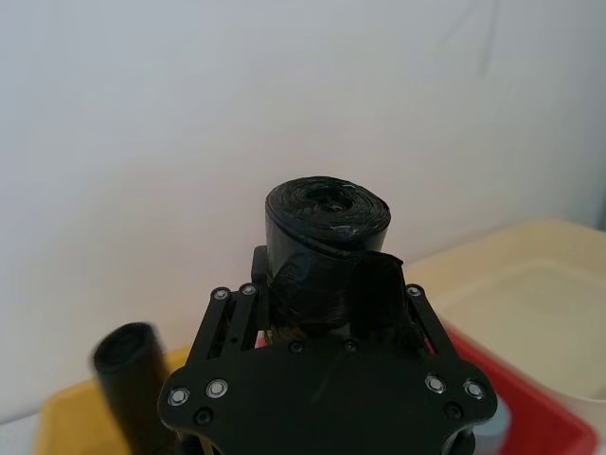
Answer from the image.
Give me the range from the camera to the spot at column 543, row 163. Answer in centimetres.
62.9 centimeters
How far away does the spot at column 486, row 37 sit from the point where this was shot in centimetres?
47.1 centimeters
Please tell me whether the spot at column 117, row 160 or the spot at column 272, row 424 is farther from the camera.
the spot at column 117, row 160
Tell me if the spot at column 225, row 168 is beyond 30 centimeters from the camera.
yes
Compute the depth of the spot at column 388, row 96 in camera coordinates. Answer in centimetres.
44.2 centimeters
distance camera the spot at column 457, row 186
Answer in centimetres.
56.0 centimeters
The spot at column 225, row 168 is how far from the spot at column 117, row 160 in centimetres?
10.0 centimeters
